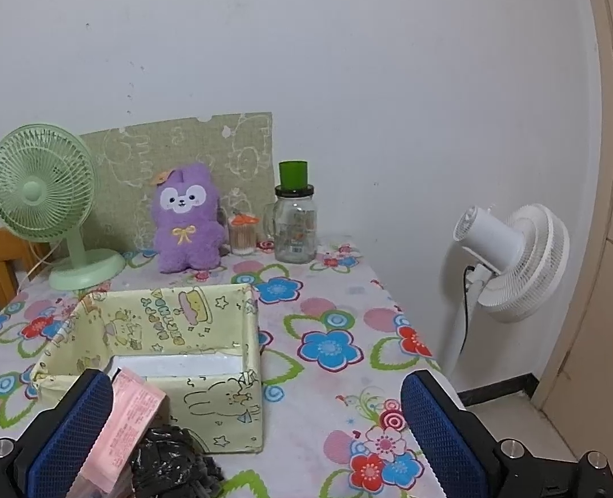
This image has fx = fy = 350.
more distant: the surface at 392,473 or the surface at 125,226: surface at 125,226
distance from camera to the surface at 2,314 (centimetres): 45.5
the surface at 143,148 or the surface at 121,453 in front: surface at 121,453
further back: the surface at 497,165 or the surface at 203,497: surface at 497,165
